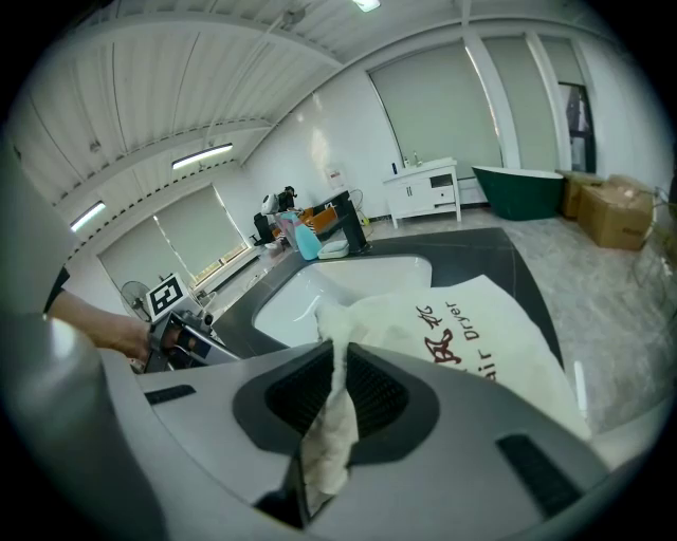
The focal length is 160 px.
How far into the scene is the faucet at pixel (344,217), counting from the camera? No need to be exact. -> The camera is 16in from the faucet at pixel (344,217).
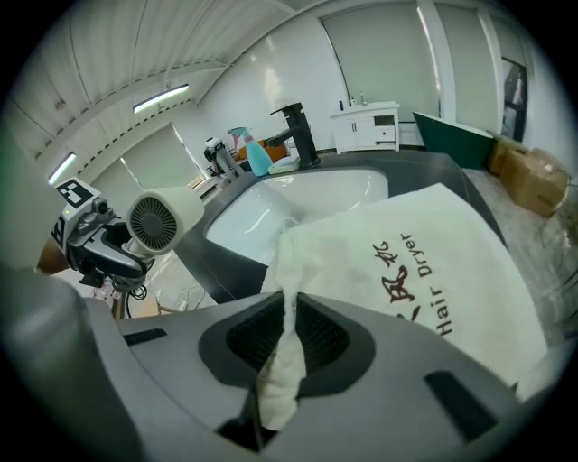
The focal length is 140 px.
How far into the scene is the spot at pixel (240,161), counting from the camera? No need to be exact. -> The camera is 138in from the spot at pixel (240,161).
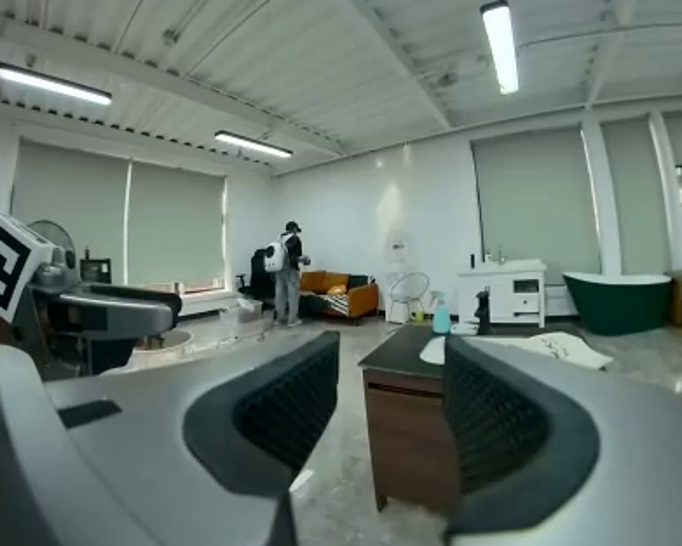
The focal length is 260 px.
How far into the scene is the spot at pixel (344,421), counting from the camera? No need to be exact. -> The camera is 67in from the spot at pixel (344,421).
